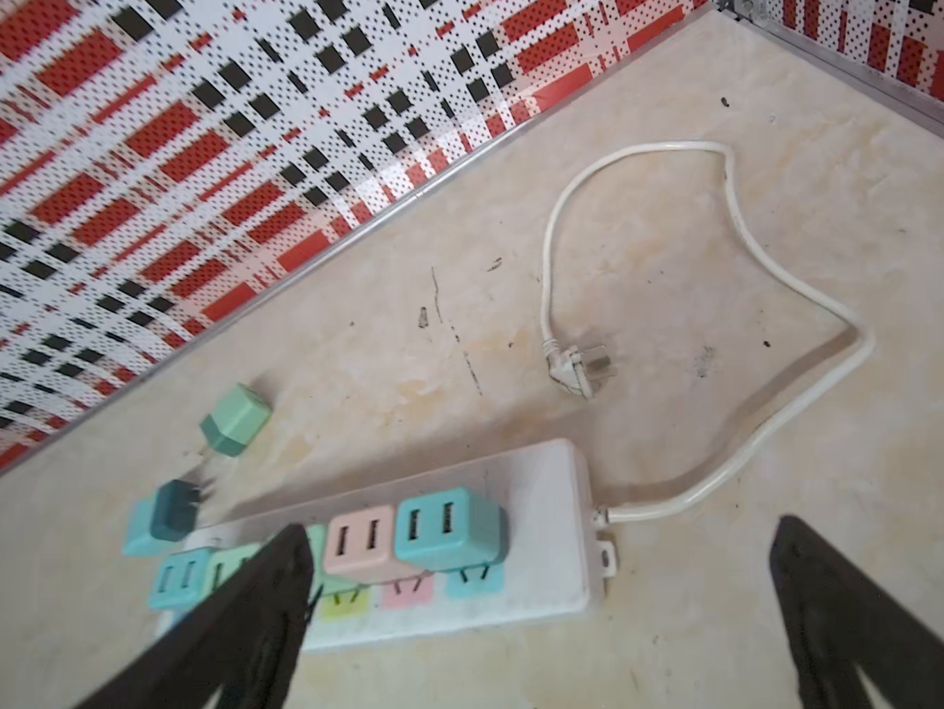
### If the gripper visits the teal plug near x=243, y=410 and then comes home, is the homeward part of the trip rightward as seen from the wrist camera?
yes

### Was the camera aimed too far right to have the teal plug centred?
yes

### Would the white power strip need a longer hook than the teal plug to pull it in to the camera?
no

